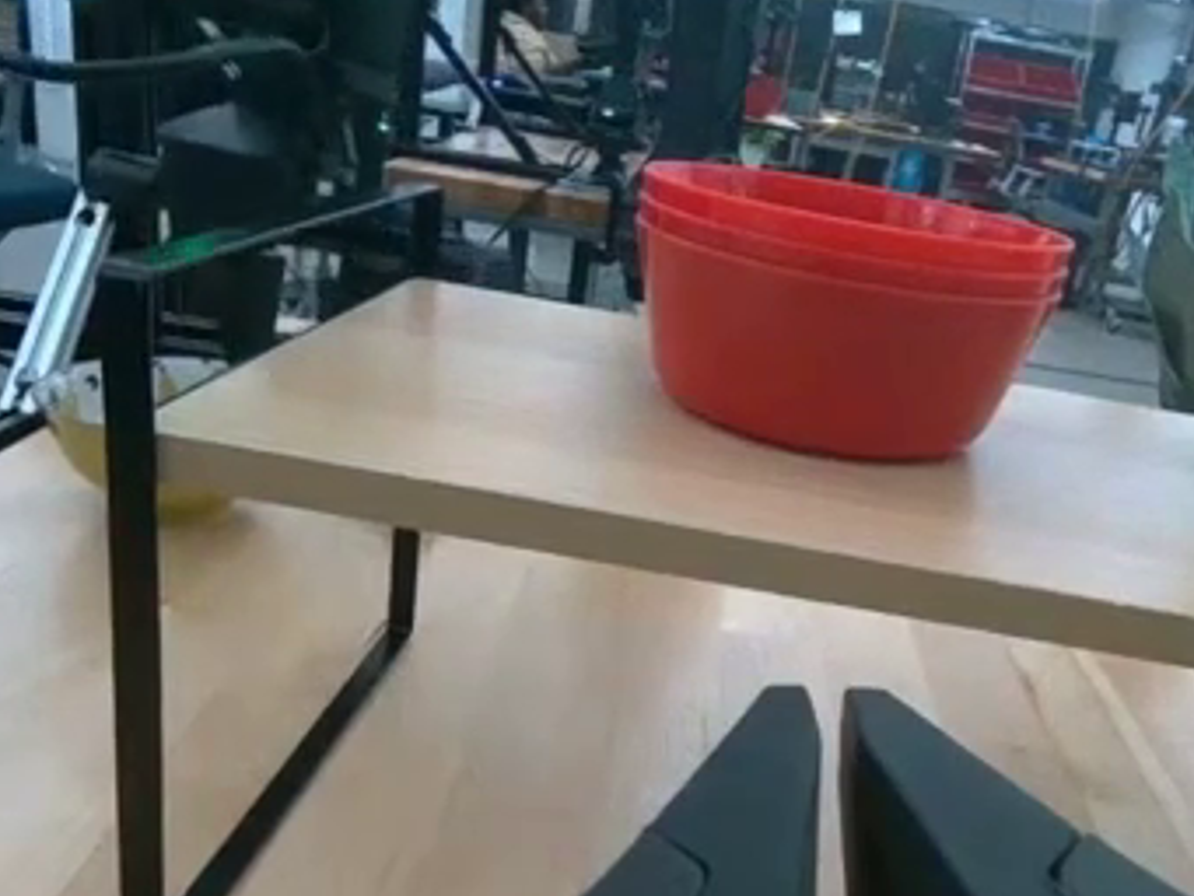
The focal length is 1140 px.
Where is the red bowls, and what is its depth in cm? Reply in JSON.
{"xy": [849, 299], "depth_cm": 27.4}
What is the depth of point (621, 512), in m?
0.24
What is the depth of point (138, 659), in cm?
25.9
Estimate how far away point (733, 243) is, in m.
0.28
